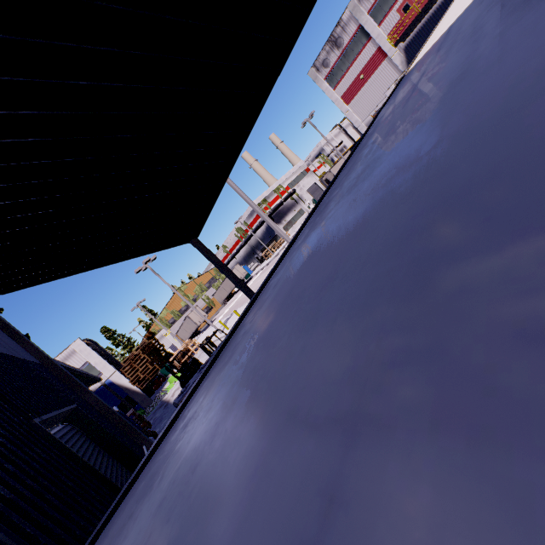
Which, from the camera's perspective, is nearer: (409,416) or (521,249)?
(409,416)

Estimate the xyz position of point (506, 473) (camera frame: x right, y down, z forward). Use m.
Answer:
(0.22, 0.19, 0.26)

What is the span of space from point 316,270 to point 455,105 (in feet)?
3.06

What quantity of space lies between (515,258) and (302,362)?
51cm

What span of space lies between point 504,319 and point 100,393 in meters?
34.3

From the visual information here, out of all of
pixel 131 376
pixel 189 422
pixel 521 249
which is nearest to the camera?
pixel 521 249

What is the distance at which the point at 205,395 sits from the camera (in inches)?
51.6

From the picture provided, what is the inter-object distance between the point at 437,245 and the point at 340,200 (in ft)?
4.39

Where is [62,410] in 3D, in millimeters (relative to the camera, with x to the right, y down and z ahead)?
(-3087, 2035, 4008)

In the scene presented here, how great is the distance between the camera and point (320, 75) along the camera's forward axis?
3691 cm

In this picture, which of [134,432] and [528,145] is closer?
[528,145]

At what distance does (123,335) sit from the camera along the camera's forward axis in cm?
5331

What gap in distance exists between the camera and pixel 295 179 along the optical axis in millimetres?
68500

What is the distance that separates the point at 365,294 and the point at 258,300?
1.19m

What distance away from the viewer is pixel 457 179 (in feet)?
2.36

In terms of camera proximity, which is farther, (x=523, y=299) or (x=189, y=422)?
(x=189, y=422)

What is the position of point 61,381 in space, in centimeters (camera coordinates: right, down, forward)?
(-544, 280, 703)

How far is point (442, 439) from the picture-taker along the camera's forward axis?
1.06 ft

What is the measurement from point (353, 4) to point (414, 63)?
1464 inches

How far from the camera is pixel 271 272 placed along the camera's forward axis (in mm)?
2047

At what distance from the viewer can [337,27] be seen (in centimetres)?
3266

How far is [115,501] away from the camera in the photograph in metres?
1.25

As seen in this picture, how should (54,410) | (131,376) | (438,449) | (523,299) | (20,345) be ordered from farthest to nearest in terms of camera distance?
(131,376) → (20,345) → (54,410) → (523,299) → (438,449)
